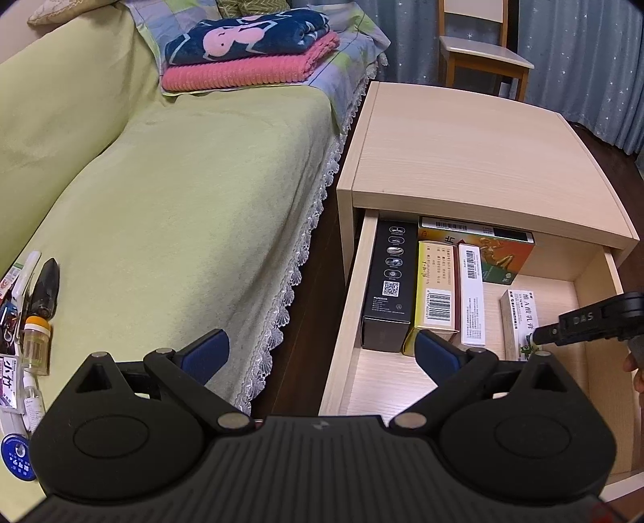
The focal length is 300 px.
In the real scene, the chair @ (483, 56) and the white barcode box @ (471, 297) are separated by 1.188 m, point to point.
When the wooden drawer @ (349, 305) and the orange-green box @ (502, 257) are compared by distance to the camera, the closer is the wooden drawer.
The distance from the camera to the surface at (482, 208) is 0.276 m.
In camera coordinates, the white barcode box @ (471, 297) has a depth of 0.276 m.
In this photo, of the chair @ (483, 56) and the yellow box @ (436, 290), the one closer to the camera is the yellow box.
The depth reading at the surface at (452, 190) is 0.292 m.
